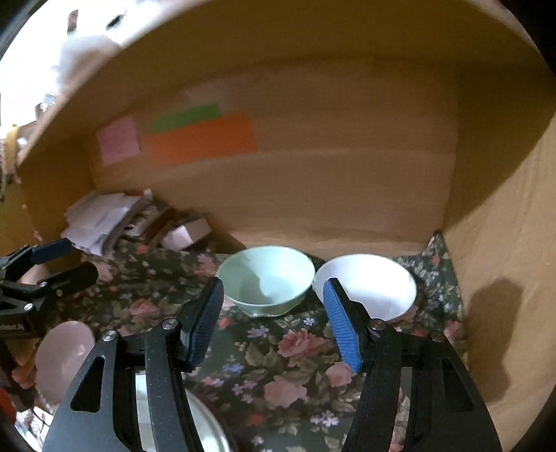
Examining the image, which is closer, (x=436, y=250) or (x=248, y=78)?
(x=248, y=78)

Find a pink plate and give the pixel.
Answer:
(64, 355)

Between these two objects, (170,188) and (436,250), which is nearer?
(436,250)

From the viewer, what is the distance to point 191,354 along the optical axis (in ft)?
0.197

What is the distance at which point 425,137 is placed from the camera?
0.743 ft

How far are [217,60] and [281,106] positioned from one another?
12.4cm

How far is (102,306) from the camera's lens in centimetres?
31.4

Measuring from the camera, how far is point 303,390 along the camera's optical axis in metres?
0.194

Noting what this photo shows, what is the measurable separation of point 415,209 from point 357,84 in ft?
0.688

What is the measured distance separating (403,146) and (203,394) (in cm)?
41.9

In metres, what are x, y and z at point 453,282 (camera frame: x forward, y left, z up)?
(0.216, -0.256, -0.073)

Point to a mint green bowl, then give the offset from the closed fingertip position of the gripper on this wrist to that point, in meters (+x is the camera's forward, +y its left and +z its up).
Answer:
(266, 278), offset (0.235, 0.011, -0.046)

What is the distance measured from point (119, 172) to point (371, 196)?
0.514m

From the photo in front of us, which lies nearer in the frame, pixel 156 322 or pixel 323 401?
pixel 323 401

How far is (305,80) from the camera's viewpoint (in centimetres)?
23.2

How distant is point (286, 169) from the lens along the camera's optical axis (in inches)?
12.36

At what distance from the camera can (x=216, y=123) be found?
0.293 metres

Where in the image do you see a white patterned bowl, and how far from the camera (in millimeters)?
(368, 287), 306 millimeters

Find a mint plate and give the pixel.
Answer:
[205,428]

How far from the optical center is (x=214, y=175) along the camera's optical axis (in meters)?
0.346

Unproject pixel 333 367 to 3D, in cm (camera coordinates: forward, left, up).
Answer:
(21.4, -7.3, -16.5)
